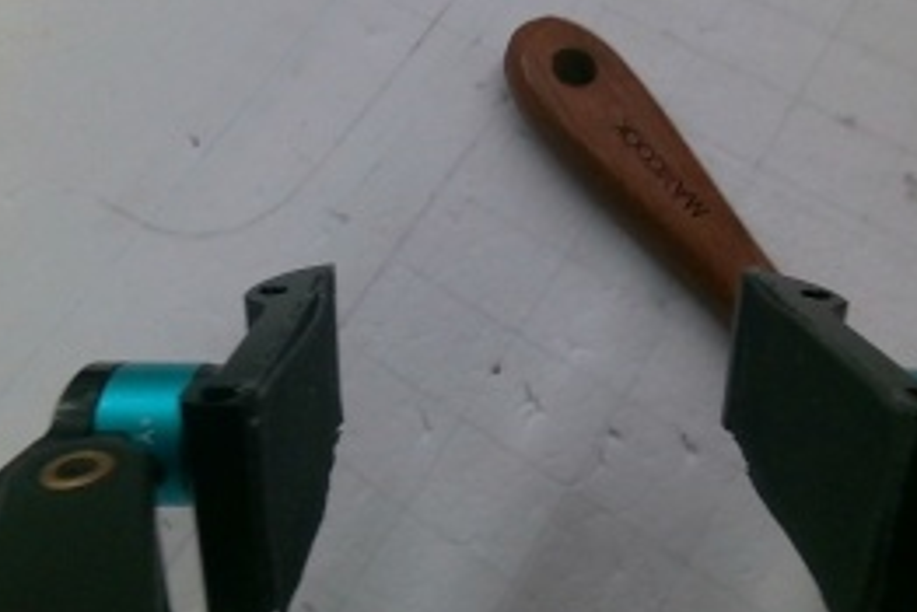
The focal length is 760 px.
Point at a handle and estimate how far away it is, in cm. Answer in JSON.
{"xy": [589, 103], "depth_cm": 15.2}
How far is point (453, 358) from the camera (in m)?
0.148
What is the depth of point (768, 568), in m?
0.131
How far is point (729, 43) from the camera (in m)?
0.170
